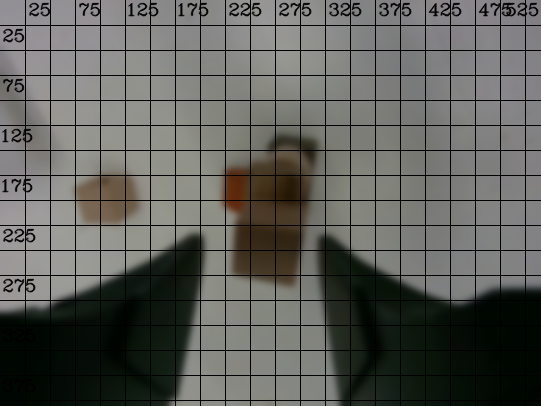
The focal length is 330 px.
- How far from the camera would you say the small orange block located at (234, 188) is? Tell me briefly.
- Approximately 9.4 inches.
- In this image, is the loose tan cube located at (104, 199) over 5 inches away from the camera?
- yes
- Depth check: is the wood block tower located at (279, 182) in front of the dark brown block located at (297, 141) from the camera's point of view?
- yes
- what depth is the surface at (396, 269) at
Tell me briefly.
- Maybe 10.2 inches.
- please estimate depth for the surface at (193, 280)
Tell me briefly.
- About 5.4 inches from the camera.
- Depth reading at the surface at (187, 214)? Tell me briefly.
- Estimated at 10.6 inches.
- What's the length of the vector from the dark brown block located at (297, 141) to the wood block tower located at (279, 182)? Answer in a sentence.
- The distance is about 2.4 inches.
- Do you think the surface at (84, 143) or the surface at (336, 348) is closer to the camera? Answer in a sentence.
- The closer one is the surface at (336, 348).
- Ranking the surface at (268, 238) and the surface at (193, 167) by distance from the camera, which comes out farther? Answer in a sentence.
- The surface at (193, 167), it's more distant.
